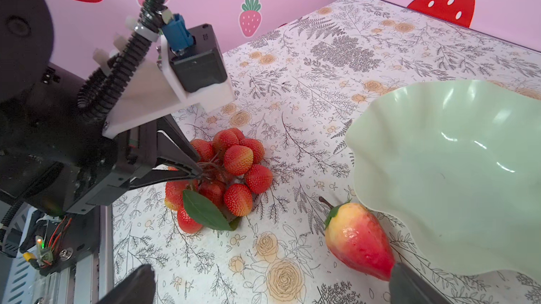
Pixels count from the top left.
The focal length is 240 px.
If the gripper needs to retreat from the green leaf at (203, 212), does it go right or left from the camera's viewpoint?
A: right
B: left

A

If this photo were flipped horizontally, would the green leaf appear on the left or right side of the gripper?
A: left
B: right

B

